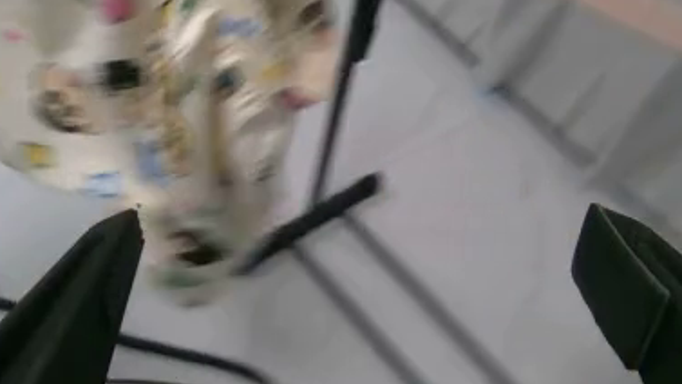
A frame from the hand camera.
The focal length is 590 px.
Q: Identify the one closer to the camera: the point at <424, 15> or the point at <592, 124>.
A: The point at <592, 124>.
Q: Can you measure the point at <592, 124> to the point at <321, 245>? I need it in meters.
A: Estimated: 0.76 m.
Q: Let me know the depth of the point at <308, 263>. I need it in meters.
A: I'd say 1.23 m.
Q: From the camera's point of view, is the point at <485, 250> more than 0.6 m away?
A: yes
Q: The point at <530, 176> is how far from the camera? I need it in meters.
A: The depth is 1.49 m.
